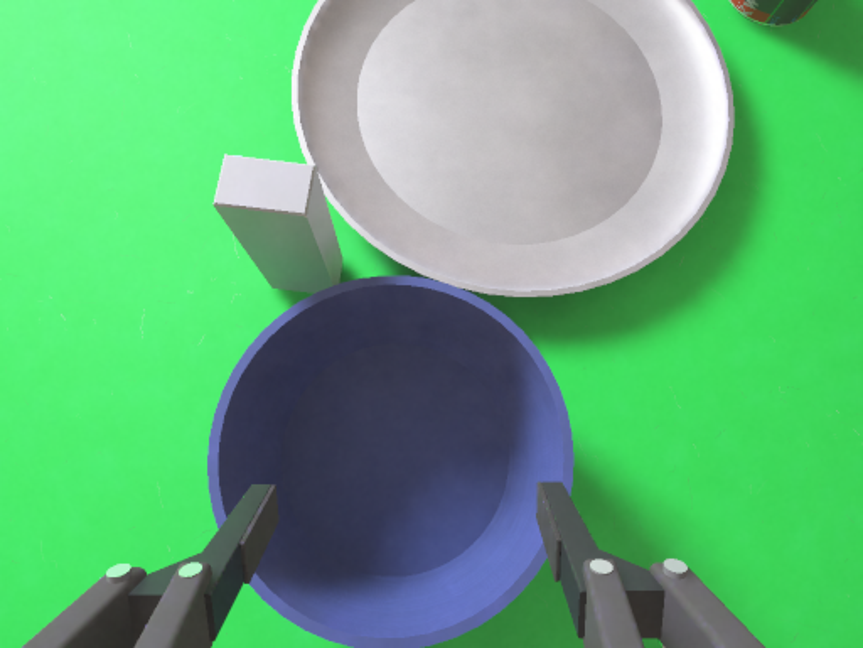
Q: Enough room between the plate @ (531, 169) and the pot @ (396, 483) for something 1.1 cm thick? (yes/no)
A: Yes
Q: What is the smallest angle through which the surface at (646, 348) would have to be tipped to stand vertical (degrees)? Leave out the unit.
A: 90
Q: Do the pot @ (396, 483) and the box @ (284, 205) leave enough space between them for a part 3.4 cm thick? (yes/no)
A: No
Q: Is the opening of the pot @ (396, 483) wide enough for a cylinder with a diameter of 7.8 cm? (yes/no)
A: Yes
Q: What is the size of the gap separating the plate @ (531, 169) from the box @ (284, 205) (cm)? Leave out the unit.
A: 1.1
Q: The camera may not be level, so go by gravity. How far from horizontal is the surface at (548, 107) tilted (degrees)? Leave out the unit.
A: 0
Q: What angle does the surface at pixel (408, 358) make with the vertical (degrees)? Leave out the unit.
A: 90
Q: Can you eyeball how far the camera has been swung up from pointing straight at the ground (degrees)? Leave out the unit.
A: 15
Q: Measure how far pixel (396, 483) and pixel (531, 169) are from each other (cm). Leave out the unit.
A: 17.2
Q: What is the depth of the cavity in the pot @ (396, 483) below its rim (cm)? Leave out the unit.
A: 5.8
